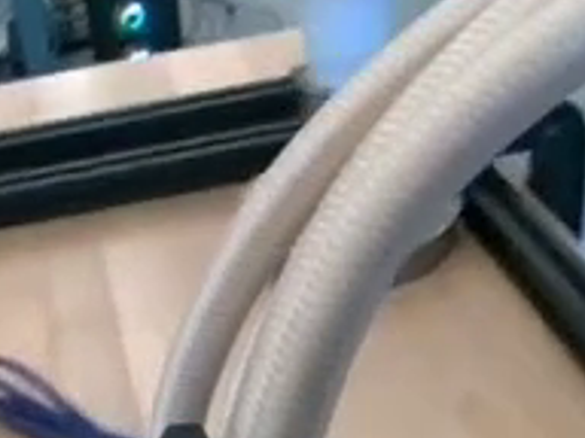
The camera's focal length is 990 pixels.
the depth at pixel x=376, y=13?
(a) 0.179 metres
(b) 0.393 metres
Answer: b
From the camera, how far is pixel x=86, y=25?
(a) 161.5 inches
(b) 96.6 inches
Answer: b
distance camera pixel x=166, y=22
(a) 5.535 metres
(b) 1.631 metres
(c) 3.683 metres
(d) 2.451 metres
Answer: d
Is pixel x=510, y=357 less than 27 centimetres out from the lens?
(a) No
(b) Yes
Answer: a
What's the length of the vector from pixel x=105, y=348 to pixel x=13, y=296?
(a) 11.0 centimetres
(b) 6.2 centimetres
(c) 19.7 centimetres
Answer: b
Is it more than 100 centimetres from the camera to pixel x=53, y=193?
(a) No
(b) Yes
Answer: a
